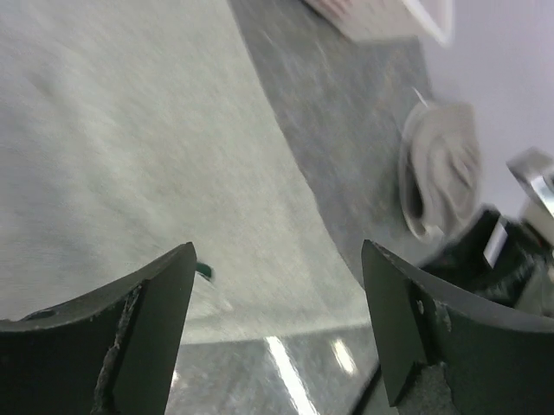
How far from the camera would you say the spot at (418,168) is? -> The estimated depth of the spot at (418,168) from the camera is 487 mm.
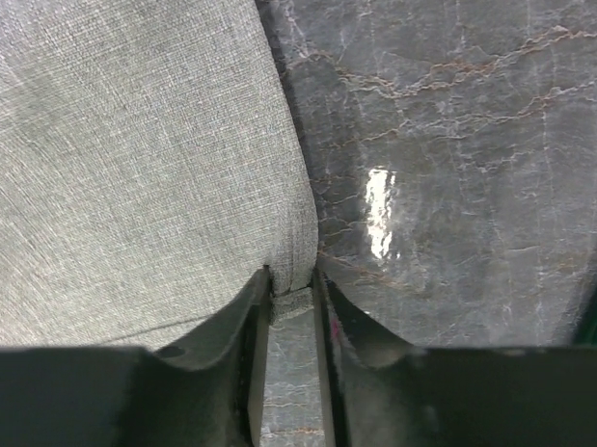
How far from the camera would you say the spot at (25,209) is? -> The estimated depth of the spot at (25,209) from the camera is 149 mm.
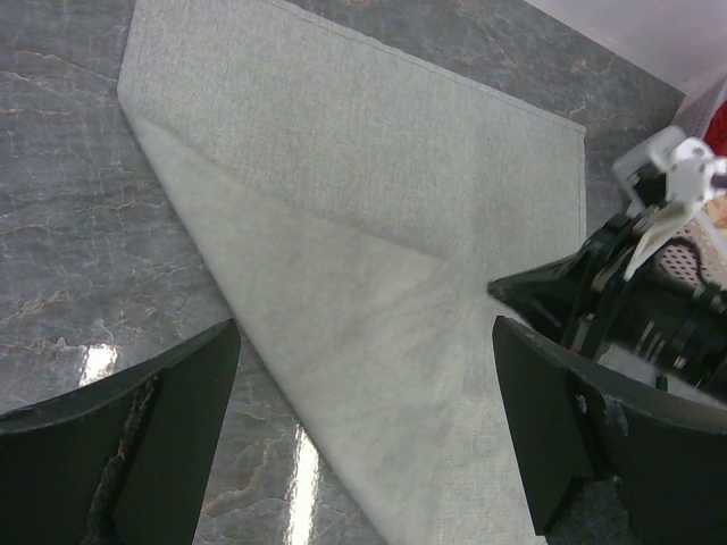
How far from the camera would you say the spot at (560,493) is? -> The estimated depth of the spot at (560,493) from the camera is 98 mm.
